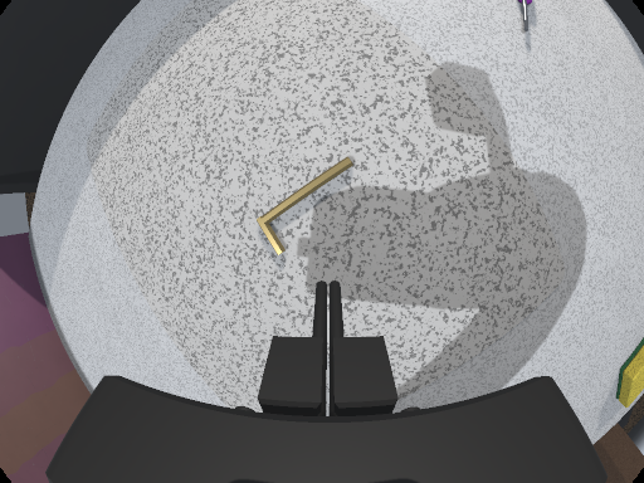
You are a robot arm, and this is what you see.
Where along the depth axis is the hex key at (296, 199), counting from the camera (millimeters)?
Approx. 122 mm

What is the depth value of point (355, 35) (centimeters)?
Approx. 10.7 cm

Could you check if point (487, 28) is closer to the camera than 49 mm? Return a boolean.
False

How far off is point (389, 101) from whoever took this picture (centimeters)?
Approx. 11.0 cm

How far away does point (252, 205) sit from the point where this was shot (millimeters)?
Approx. 133 mm

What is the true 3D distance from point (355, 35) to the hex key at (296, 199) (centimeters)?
Approx. 10.6 cm

